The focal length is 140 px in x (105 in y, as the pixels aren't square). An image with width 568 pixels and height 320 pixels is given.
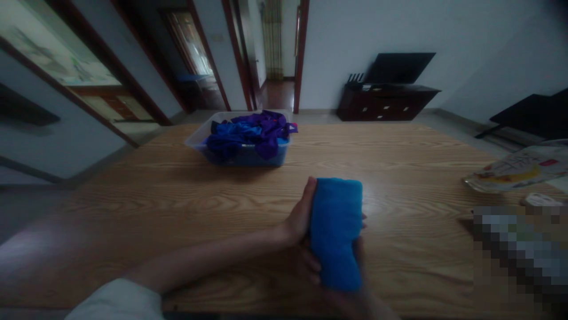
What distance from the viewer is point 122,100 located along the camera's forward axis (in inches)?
82.86

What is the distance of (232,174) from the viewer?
1.485 ft

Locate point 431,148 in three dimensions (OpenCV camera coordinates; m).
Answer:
(0.619, -0.056, 0.561)

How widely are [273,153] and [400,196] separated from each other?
382 mm

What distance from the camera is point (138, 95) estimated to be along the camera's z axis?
1.903 meters

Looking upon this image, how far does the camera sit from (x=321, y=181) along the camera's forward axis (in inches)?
8.10

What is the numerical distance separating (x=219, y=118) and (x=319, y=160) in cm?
45.0

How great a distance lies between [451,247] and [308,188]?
364mm

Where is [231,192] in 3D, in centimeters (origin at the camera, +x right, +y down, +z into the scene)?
(-14.5, 12.8, 39.7)

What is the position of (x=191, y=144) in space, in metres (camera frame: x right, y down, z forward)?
(-0.251, -0.055, 0.384)

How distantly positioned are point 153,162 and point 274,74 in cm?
604.0

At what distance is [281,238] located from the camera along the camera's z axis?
19.8cm

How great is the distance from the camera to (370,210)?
1.123ft

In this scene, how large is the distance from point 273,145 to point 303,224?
0.238 m

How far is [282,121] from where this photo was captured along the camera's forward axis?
1.638ft

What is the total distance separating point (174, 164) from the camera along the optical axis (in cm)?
47.9

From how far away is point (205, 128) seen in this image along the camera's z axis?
1.533 ft
